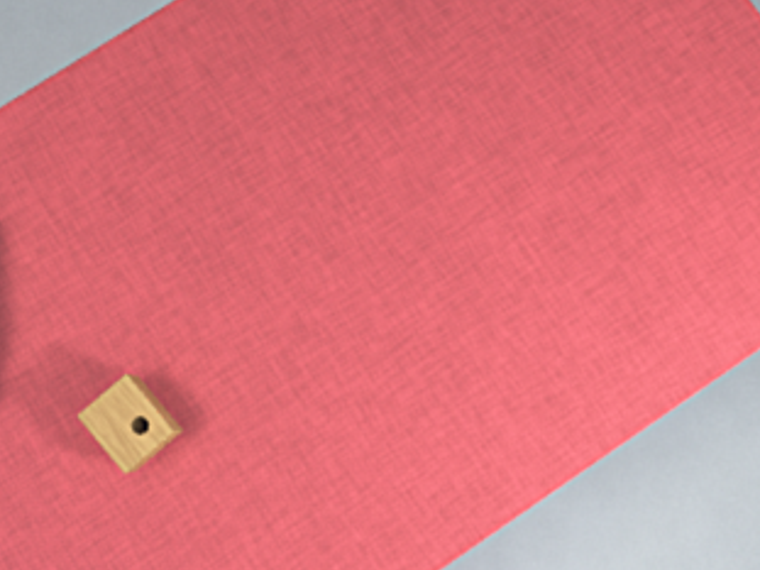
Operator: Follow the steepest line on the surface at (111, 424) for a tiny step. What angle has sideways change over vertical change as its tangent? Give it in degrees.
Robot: About 90°
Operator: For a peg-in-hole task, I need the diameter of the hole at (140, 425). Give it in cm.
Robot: About 1.6 centimeters
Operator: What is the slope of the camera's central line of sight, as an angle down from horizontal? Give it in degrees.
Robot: About 82°
